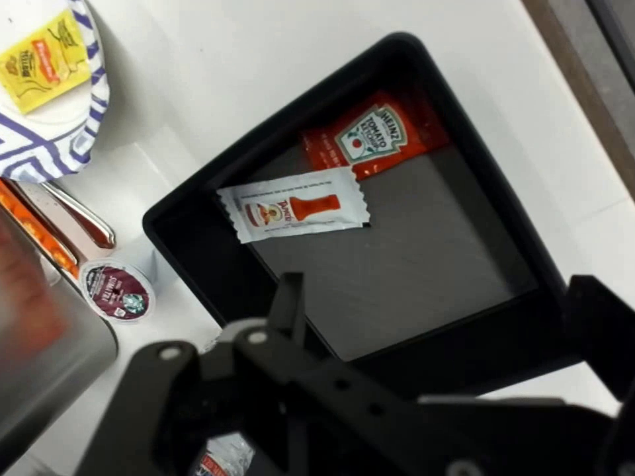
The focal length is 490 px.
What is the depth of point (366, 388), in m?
0.090
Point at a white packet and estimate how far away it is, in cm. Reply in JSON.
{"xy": [303, 203], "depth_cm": 27.3}
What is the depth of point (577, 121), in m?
0.231
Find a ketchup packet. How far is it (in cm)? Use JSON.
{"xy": [389, 129], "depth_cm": 24.2}
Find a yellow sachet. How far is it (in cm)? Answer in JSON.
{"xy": [39, 68], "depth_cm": 27.8}
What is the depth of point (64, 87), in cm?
27.8
